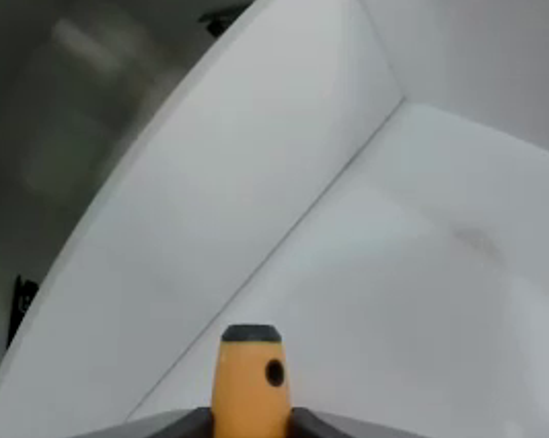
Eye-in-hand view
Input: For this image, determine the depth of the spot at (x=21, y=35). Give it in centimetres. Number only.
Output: 38.3
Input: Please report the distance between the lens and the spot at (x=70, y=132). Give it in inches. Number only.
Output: 18.9
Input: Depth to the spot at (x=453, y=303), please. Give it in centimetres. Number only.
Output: 9.4
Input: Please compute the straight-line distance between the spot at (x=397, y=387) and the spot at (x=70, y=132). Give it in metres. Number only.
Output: 0.592
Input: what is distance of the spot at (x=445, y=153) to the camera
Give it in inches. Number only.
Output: 4.8
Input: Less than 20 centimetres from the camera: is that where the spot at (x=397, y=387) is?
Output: Yes.
